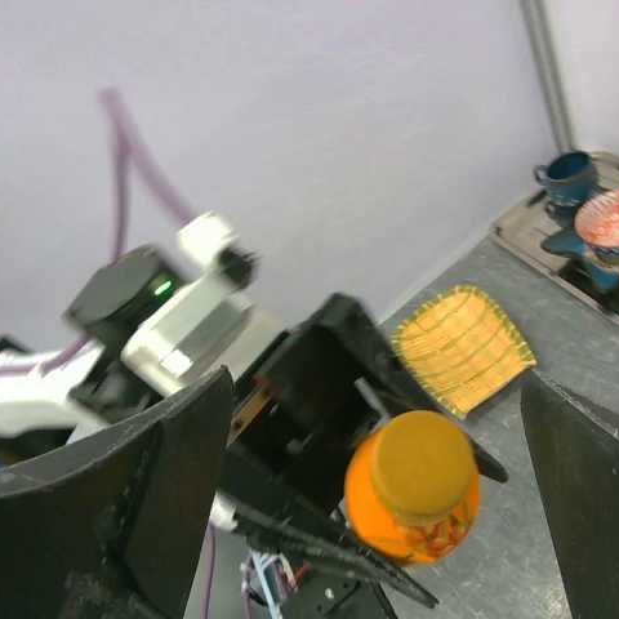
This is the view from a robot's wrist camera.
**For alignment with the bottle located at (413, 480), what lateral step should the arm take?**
0.5 inches right

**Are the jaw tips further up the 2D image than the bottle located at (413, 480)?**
yes

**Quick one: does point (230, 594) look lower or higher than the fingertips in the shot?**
lower

